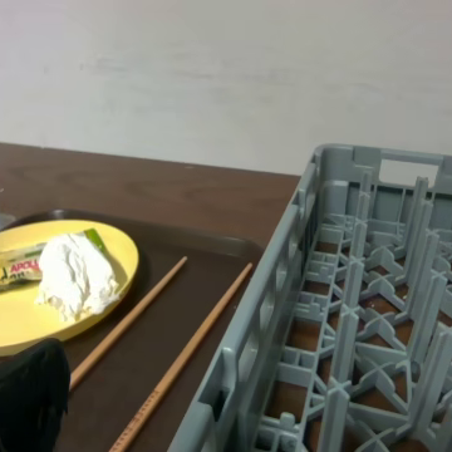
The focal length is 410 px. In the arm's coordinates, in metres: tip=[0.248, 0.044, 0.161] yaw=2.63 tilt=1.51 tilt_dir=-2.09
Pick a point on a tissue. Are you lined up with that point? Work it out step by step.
Tissue: at (74, 275)
Where the gripper would land, going straight down: below the picture
Offset right in the picture ≈ -0.164 m
Offset up in the picture ≈ 0.222 m
Picture right, in the arm's axes = (cos(yaw), sin(yaw)) = (cos(2.63), sin(2.63)) = (-0.872, 0.490)
Picture up, in the arm's axes = (-sin(yaw), cos(yaw)) = (-0.490, -0.872)
Move = offset right × picture right + offset up × picture up = -0.164 × (-0.872, 0.490) + 0.222 × (-0.490, -0.872) = (0.034, -0.274) m
Goal = tip + move = (0.248, 0.044) + (0.034, -0.274) = (0.282, -0.230) m
Distance to move = √(0.034² + (-0.274)²) = 0.276 m
Lined up (within 0.02 m)? 0.276 ≥ 0.02, so no
